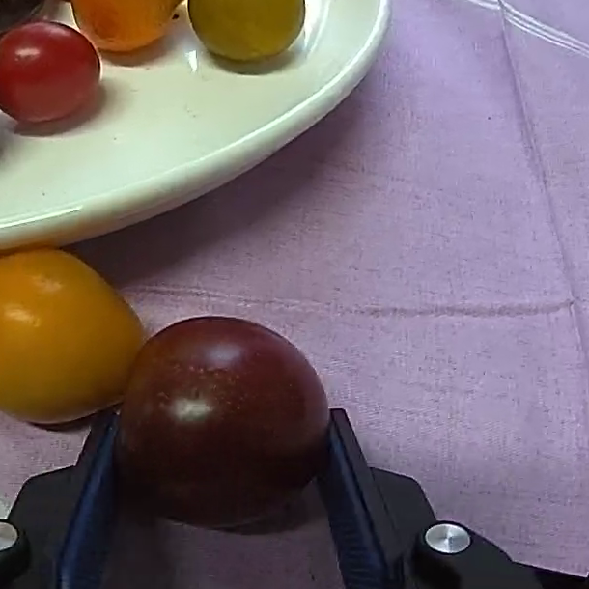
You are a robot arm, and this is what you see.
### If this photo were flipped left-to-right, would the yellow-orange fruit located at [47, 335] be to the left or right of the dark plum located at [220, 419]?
Right.

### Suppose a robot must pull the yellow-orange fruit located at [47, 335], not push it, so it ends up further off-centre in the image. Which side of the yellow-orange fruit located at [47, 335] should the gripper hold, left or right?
Left.

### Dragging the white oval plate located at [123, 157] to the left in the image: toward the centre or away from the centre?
Away from the centre.

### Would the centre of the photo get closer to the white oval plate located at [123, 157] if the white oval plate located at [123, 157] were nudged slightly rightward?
Yes.

